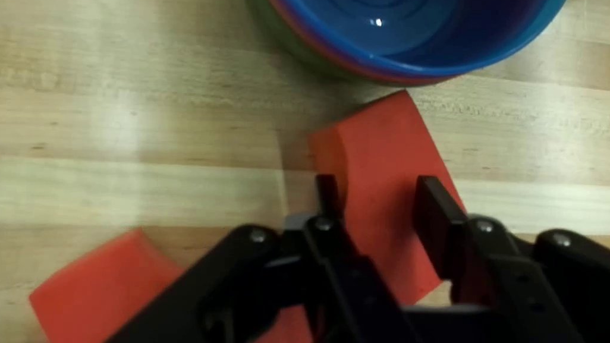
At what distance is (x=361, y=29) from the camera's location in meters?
0.18

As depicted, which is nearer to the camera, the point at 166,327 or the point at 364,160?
the point at 166,327

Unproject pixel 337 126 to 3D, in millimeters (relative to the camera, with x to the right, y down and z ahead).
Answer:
(12, -17, 167)

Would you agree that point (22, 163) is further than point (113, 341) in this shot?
Yes

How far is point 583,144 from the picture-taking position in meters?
0.24

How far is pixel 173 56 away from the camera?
0.603ft

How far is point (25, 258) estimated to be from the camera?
0.17m

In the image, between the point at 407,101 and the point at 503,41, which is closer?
the point at 503,41

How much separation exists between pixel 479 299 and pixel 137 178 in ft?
0.44

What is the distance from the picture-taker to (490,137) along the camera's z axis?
224 millimetres

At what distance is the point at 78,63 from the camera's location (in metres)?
0.17

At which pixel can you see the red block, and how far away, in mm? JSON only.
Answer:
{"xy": [378, 148], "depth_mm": 170}

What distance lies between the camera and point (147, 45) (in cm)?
18.2

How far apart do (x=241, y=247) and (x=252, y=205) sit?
0.08m

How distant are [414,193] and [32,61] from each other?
0.16m

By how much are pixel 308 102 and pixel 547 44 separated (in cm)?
13.7

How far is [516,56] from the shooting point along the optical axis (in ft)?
0.75

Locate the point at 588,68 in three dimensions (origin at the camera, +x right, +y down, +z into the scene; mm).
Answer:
(155, -57, 239)
